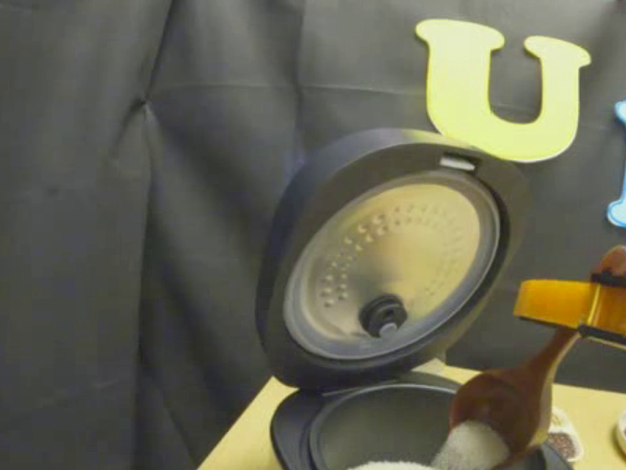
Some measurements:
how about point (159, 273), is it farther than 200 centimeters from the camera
No

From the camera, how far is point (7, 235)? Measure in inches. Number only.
22.9

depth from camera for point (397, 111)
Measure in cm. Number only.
80.3

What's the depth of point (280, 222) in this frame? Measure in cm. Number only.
30.5

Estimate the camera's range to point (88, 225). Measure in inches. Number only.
28.6

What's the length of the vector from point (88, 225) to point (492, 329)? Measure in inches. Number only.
31.6

